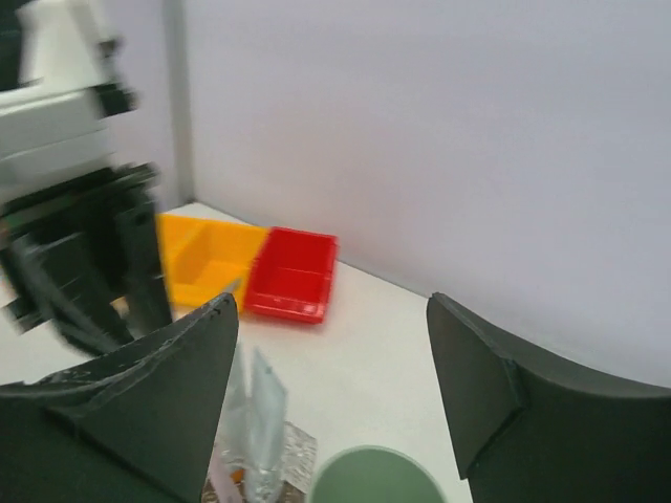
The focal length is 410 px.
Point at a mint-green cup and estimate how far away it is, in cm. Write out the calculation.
Location: (367, 474)
Endpoints: (318, 474), (428, 474)
Span in pixels = 428 - 318 = 110 px
Real span ≈ 7.0 cm
Depth = focal length × real span / span in pixels = 410 × 7.0 / 110 = 26.1 cm
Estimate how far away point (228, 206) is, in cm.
96.0
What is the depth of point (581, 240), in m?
0.59
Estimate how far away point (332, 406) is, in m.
0.48
